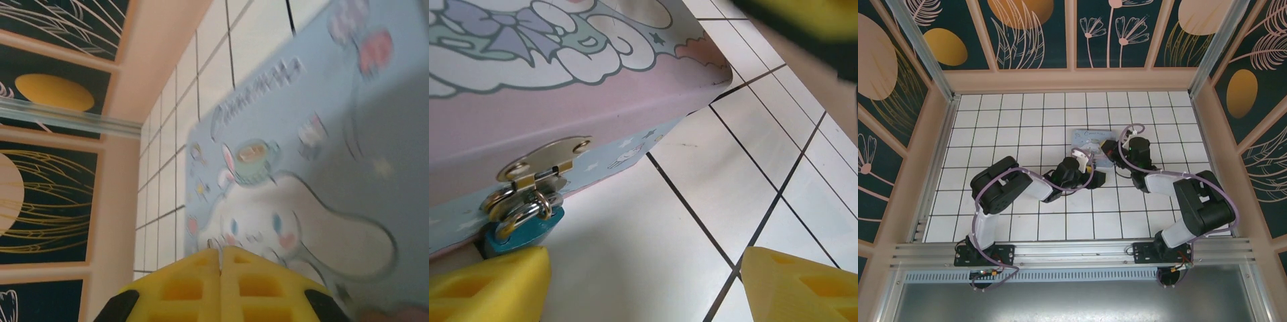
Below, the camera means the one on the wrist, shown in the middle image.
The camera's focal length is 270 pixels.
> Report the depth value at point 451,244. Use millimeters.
approx. 83 mm
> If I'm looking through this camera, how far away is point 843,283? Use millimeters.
approx. 68 mm
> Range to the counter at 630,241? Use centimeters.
approx. 13.1 cm
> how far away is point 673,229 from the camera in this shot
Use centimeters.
approx. 14.8 cm
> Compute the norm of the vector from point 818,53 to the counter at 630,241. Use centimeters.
approx. 10.5 cm
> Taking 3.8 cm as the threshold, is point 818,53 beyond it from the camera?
yes
